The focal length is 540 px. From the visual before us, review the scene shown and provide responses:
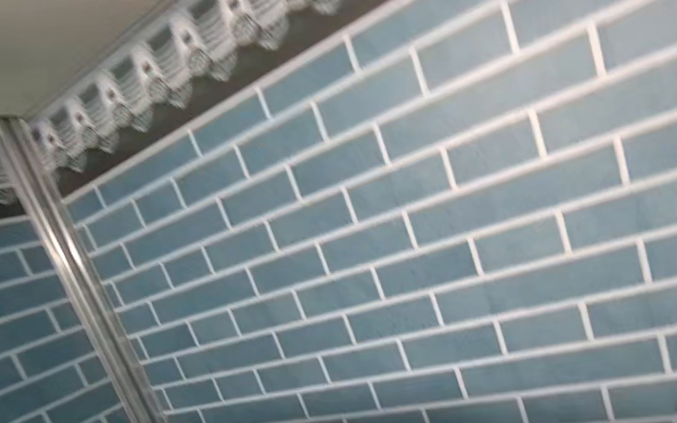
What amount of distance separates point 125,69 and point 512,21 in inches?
19.15

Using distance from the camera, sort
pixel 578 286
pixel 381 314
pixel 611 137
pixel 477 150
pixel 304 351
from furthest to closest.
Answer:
pixel 304 351 > pixel 381 314 > pixel 477 150 > pixel 578 286 > pixel 611 137

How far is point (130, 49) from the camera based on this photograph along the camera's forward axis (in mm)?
750

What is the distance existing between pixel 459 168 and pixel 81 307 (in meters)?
0.65

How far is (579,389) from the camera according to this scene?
0.48m

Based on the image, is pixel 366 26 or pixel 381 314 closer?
pixel 366 26

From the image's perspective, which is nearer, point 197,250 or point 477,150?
point 477,150

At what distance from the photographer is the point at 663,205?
16.24 inches

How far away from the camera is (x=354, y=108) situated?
1.911ft

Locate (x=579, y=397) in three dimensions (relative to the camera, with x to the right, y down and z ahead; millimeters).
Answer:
(239, 170, 484)

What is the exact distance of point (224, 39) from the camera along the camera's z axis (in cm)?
65.9

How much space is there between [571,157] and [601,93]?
0.05 m

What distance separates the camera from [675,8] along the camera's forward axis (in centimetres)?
39.2

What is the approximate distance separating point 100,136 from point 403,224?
17.81 inches

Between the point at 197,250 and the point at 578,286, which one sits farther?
the point at 197,250

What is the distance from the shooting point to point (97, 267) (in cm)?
91.6

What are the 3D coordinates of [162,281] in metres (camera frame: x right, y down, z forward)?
(-0.236, 0.100, 0.836)

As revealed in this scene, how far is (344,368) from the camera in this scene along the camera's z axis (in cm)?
66.6

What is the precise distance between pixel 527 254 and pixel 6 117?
0.77 metres

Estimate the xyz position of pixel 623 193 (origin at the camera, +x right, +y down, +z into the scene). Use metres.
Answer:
(0.242, -0.017, 0.431)

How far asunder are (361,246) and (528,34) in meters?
0.27

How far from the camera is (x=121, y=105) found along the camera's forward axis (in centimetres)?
78.6

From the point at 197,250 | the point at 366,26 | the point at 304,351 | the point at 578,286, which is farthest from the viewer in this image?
the point at 197,250
